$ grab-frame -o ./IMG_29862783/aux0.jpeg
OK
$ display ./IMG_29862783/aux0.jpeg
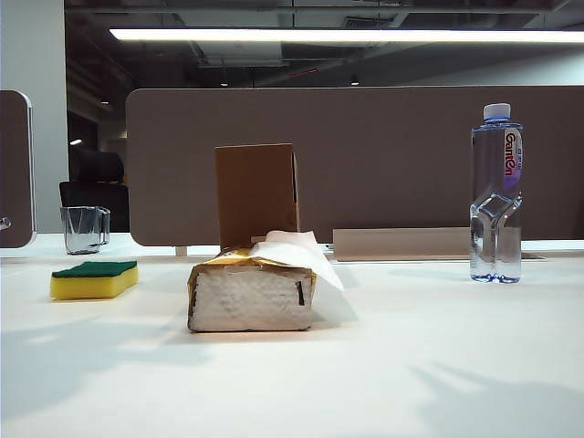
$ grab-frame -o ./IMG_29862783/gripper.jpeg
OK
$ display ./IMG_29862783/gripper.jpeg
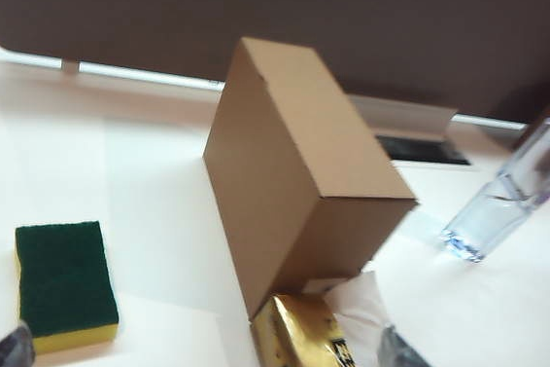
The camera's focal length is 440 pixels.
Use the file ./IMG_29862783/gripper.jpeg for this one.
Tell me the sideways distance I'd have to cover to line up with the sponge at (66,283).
Left: 138 millimeters

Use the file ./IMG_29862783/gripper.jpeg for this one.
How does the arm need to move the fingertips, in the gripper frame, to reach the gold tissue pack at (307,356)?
Right: 55 millimeters; down: 217 millimeters; forward: 166 millimeters

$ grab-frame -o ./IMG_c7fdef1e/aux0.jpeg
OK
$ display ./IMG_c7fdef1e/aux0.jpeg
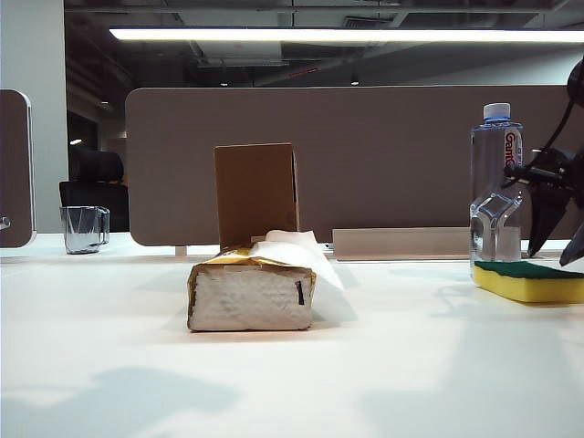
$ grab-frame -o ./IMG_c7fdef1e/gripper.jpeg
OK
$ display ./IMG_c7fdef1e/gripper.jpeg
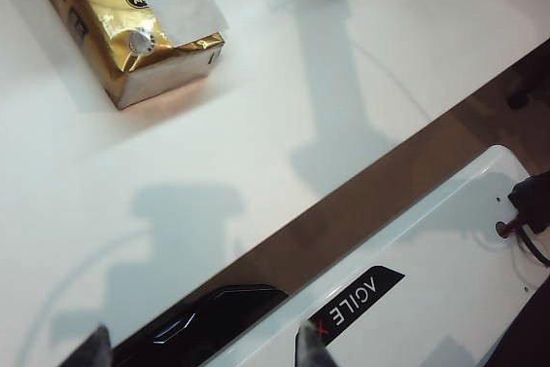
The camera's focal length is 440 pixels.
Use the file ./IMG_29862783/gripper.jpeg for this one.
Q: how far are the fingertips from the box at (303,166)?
251 millimeters

